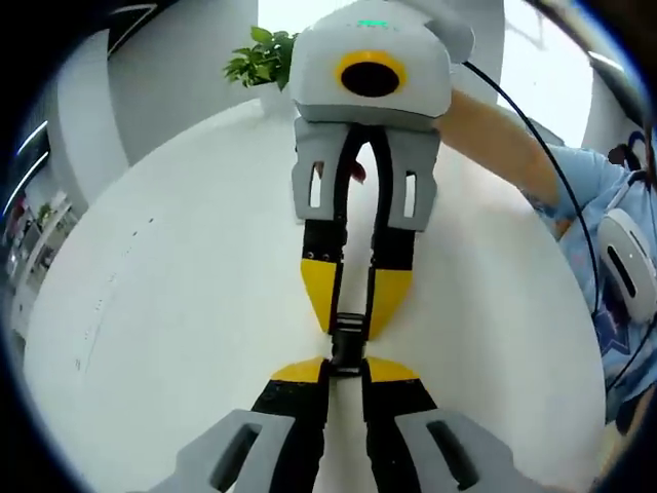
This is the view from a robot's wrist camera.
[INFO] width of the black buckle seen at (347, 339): 0.02 m
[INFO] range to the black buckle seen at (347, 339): 0.13 m
